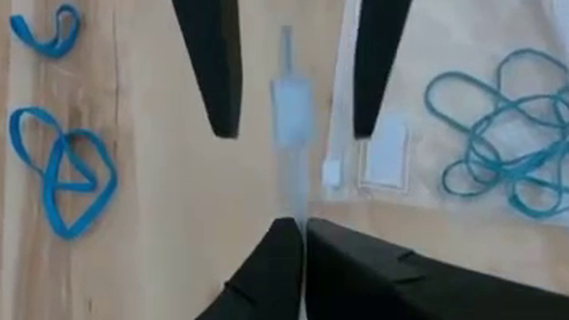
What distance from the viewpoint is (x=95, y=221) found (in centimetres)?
31.0

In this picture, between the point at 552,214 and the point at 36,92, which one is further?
the point at 36,92

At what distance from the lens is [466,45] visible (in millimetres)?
334

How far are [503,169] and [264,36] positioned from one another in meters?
0.168

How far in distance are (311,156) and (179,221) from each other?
0.088m

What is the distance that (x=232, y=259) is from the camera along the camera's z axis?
29.8 cm

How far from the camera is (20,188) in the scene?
12.57 inches

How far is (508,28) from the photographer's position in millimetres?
336

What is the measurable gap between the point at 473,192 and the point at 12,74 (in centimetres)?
30.8

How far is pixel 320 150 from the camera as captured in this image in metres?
0.317

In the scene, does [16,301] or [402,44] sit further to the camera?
[402,44]

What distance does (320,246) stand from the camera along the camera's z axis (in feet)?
0.294

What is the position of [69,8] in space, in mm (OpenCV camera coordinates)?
(-153, -108, 360)

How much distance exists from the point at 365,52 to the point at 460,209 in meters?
0.215

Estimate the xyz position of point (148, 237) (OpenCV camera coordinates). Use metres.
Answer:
(-0.081, 0.046, 0.305)

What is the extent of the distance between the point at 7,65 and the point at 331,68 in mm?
225

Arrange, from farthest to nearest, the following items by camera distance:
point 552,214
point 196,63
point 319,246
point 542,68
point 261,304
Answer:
point 542,68, point 552,214, point 196,63, point 319,246, point 261,304

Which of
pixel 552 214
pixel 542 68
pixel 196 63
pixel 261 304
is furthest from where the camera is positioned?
pixel 542 68

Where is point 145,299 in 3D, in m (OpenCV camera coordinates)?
(-0.079, 0.080, 0.294)

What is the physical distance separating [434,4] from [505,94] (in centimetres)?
7.5

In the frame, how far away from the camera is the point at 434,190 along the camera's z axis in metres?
0.305

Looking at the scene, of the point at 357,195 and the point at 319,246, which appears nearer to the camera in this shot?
the point at 319,246

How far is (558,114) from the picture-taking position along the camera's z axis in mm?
314
